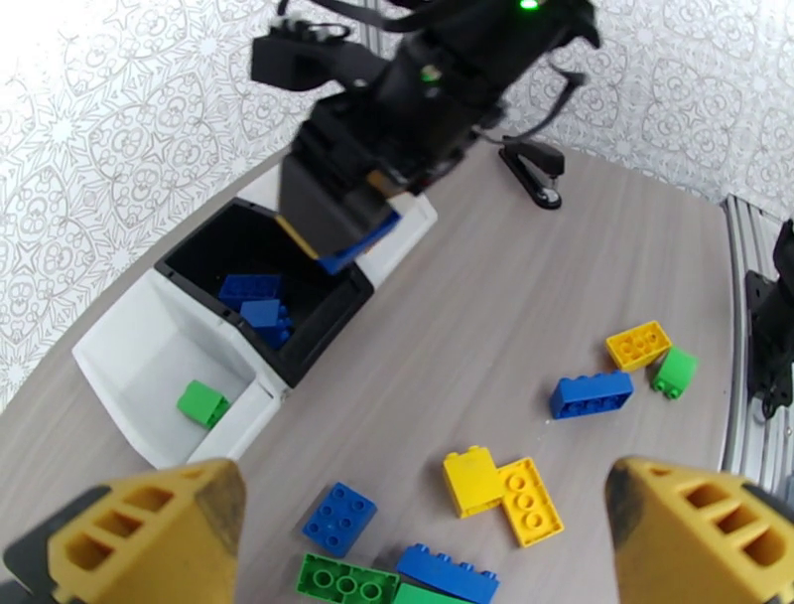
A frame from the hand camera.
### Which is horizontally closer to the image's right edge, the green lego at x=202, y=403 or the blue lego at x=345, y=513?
The blue lego

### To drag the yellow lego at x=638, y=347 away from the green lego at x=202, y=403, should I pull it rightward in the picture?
Yes

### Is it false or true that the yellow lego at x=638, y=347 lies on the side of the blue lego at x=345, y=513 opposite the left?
True

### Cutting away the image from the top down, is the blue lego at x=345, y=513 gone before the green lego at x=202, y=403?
No

